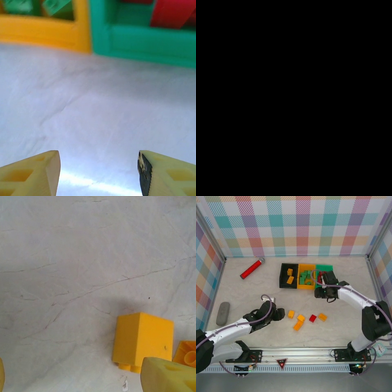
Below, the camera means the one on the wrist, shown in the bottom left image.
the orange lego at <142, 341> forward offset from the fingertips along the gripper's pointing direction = 4.9 cm
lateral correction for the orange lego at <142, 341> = right
